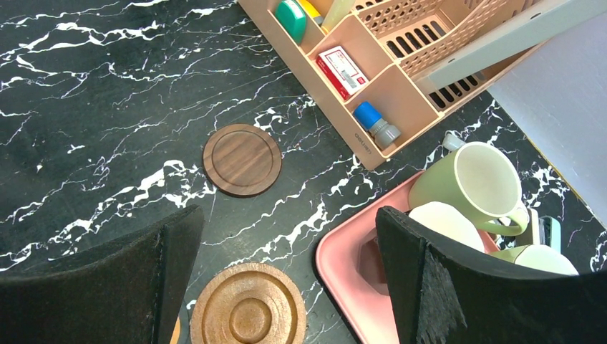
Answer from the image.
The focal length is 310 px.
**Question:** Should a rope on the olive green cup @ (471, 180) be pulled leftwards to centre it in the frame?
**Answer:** yes

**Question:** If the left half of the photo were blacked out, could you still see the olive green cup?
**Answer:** yes

